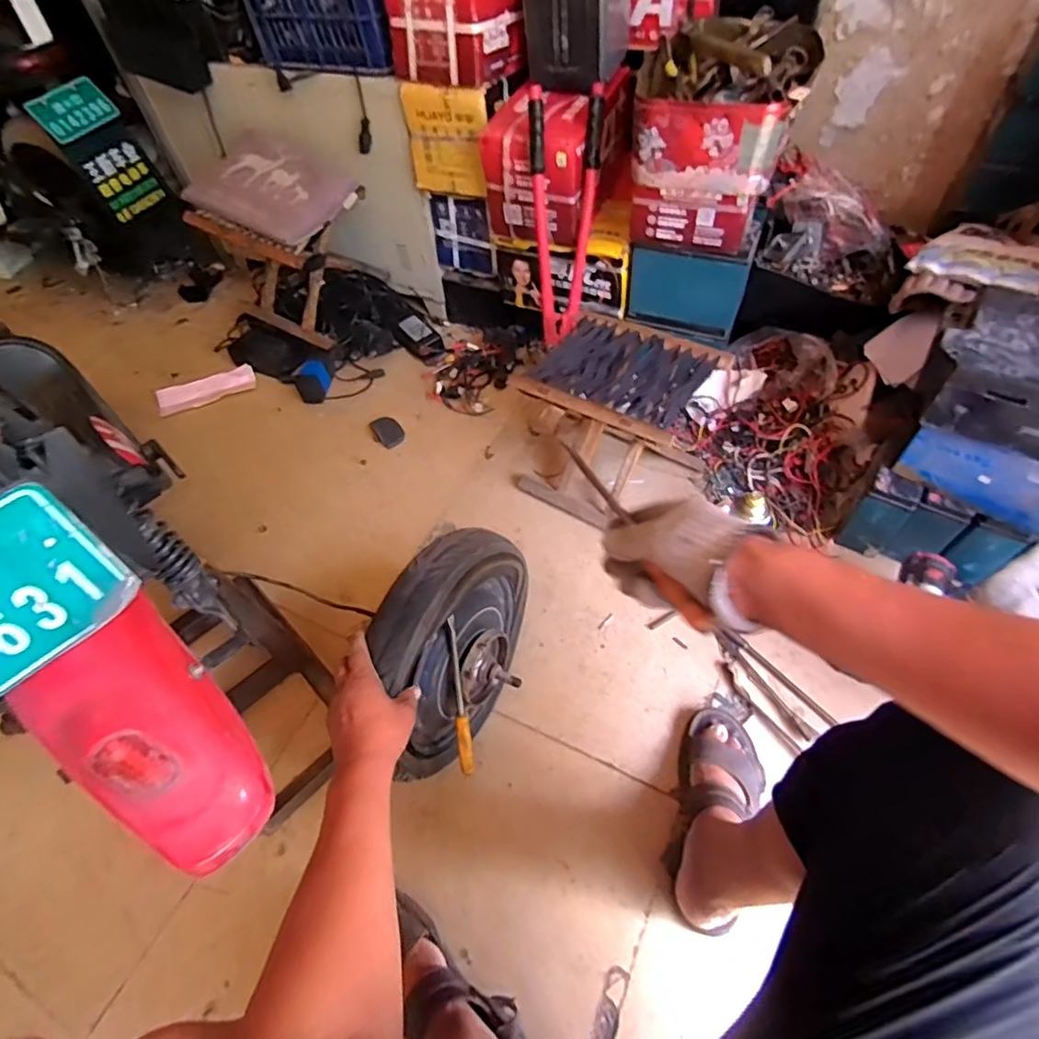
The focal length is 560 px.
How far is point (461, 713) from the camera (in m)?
0.733
